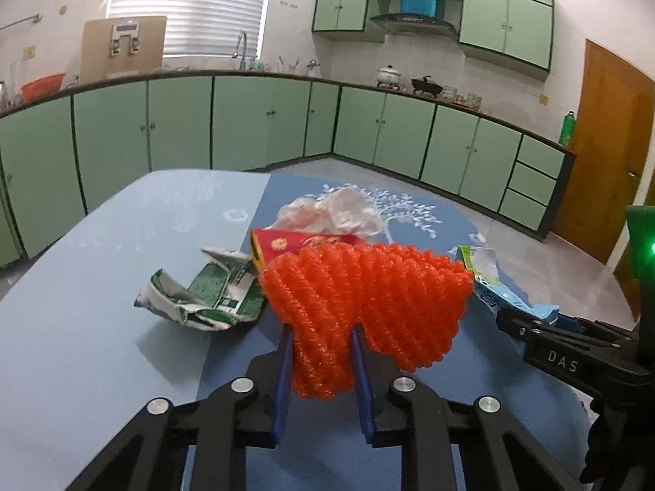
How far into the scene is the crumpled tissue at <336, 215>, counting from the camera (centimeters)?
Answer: 22.0 cm
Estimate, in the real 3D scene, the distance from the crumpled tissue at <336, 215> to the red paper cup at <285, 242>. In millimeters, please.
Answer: 46 mm
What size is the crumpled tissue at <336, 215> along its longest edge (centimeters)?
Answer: 8.0 cm
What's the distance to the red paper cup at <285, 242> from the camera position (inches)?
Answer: 8.2 in
